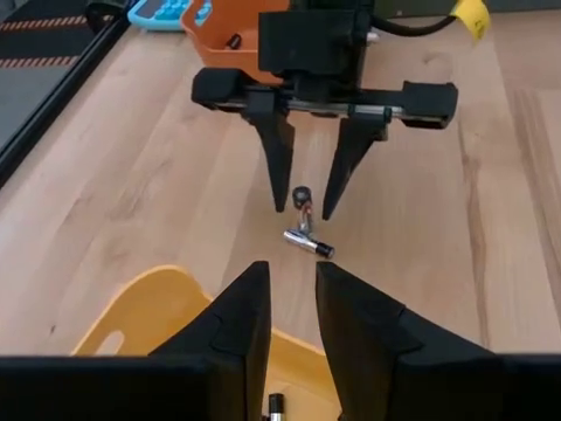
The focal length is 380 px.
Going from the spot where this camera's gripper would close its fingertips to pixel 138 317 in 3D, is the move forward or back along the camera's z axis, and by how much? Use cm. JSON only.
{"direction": "forward", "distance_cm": 12.7}

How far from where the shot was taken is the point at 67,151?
17.52 inches

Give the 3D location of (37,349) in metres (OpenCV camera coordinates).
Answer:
(-0.196, 0.112, 0.293)

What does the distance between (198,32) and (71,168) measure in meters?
0.221

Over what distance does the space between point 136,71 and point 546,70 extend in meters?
0.502

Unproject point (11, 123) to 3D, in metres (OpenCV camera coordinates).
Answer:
(-1.498, -0.484, 2.020)

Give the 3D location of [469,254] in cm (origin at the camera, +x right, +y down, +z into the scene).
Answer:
(14.3, 3.3, 29.3)

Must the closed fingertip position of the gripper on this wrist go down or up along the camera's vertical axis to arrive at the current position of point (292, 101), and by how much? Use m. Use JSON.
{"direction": "up", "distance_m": 0.100}

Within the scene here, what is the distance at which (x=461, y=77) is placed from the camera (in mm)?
417

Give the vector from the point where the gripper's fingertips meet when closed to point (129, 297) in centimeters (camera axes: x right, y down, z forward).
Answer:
(-9.8, 3.4, 11.9)

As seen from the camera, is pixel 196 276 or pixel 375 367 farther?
pixel 196 276

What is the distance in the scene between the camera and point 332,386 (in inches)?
9.75

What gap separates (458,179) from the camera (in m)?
0.336

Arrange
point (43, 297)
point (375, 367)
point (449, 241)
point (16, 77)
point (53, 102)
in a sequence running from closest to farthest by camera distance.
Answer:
1. point (375, 367)
2. point (449, 241)
3. point (43, 297)
4. point (53, 102)
5. point (16, 77)

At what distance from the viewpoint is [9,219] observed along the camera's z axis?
15.32 inches

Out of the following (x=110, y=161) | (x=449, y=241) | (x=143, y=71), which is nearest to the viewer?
(x=449, y=241)

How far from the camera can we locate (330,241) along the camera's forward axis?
317mm

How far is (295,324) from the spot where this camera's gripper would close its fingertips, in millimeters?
180

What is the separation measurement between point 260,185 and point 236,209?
0.035 metres

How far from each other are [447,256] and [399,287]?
0.149 ft

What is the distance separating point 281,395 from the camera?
0.245 m

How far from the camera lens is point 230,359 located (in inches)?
2.19

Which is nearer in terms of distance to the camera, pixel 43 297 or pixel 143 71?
pixel 43 297

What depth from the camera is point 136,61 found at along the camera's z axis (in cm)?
55.1

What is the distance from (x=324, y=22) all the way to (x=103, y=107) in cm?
38.4

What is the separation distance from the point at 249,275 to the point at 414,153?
30.6cm
